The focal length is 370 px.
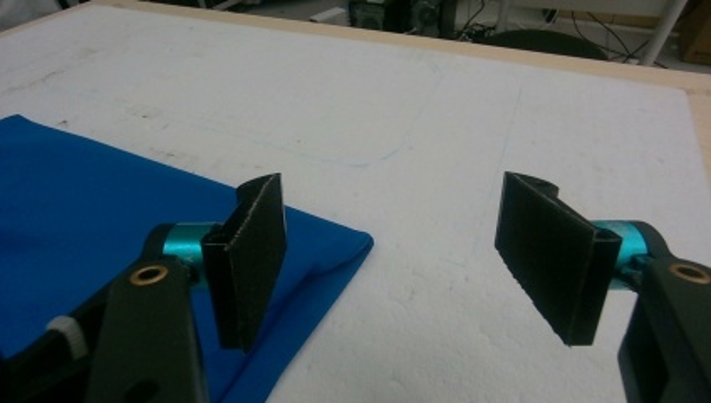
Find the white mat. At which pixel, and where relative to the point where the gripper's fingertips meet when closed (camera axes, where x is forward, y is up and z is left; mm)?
(468, 126), offset (173, 65, -80)

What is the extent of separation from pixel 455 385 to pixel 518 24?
232.5 cm

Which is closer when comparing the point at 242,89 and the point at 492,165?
the point at 492,165

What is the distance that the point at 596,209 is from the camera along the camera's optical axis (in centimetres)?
21.9

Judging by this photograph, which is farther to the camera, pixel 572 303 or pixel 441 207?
pixel 441 207

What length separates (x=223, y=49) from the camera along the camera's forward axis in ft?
1.39

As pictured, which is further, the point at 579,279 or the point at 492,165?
the point at 492,165

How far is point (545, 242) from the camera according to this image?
0.280ft

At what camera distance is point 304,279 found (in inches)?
7.41

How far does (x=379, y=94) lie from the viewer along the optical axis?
328 millimetres

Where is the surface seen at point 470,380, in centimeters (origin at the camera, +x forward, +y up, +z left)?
(15.6, -7.7, -5.0)

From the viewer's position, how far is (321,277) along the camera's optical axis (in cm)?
19.1

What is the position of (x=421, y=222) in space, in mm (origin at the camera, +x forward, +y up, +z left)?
(220, -13, -40)

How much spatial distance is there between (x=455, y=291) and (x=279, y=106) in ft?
0.73

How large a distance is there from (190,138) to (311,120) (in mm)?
100

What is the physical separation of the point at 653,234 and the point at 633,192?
7.22 inches

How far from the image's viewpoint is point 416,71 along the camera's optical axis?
0.35 m

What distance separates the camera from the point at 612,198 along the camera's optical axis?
0.22 metres
